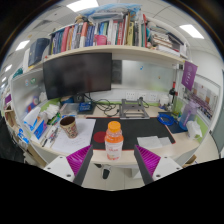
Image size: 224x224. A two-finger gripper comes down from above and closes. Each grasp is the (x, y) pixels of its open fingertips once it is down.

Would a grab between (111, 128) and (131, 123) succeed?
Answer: No

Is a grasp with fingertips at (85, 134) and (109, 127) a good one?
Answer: No

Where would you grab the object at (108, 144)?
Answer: [[103, 133], [124, 133]]

